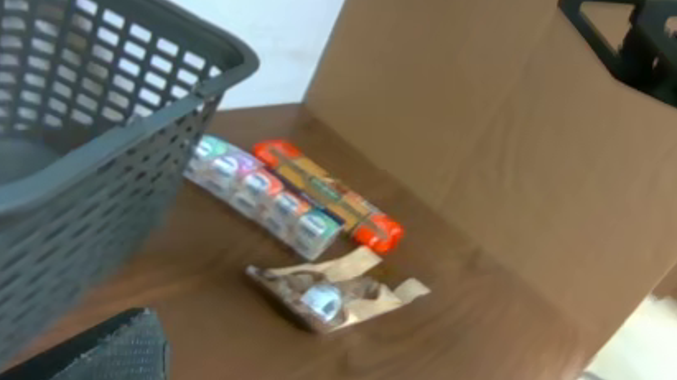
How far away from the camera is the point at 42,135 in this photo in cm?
73.5

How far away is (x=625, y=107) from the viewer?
2.744ft

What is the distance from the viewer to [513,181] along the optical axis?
3.239 feet

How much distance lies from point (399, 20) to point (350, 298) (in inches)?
23.61

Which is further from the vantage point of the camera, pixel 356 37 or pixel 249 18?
pixel 356 37

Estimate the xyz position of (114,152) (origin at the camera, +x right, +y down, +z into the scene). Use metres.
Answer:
(-0.149, -0.027, 0.385)

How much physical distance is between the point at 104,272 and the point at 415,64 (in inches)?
27.21

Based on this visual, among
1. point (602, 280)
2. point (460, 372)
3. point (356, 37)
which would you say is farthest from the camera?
point (356, 37)

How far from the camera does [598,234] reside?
909 millimetres

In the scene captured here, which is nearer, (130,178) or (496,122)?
(130,178)

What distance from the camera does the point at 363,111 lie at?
116.2cm

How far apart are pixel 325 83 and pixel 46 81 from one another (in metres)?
0.61

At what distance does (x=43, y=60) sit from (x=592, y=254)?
889 millimetres

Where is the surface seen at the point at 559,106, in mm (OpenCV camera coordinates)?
(393, -149, 902)

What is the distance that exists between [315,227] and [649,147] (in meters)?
0.56

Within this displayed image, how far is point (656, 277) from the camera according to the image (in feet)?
2.84

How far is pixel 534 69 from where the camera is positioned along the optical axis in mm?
916

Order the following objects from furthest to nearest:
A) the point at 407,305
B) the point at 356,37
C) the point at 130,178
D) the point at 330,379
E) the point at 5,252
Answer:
the point at 356,37
the point at 407,305
the point at 330,379
the point at 130,178
the point at 5,252

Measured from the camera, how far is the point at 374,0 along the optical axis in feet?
3.57

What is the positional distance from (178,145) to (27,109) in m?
0.29

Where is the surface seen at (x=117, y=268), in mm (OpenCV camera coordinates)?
(-245, 88, 653)

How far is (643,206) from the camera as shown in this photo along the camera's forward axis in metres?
0.85

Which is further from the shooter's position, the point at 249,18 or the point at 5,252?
the point at 249,18
